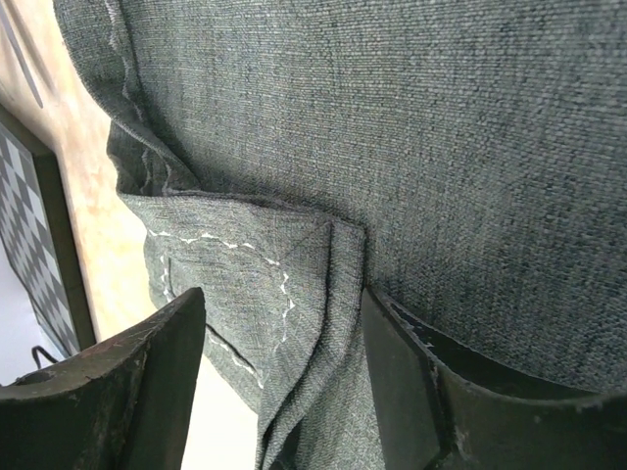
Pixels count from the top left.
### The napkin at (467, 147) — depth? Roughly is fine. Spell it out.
One hundred nine millimetres.

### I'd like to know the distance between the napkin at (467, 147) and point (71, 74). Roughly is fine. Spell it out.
Two hundred eighty-six millimetres.

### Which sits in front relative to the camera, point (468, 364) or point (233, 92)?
Point (468, 364).

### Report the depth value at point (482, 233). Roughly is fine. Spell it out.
One hundred thirteen millimetres.

